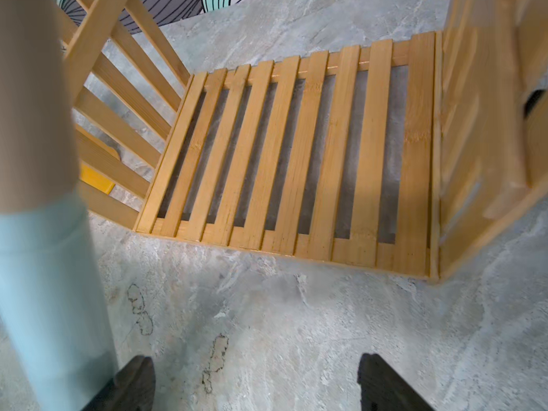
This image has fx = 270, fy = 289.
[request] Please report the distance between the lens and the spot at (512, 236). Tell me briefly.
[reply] It's 20.1 centimeters away.
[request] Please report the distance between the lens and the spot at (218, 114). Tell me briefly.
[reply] It's 31.6 centimeters away.
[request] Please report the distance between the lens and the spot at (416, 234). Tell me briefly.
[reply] It's 20.1 centimeters away.
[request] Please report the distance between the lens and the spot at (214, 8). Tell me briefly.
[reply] It's 45.0 centimeters away.
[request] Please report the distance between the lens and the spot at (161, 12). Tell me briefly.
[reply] It's 46.9 centimeters away.
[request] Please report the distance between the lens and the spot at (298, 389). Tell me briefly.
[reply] It's 20.2 centimeters away.
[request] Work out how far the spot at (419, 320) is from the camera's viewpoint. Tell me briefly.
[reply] It's about 19.8 centimeters away.
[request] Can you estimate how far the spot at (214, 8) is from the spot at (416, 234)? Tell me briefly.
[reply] Best guess: 45.4 centimeters.
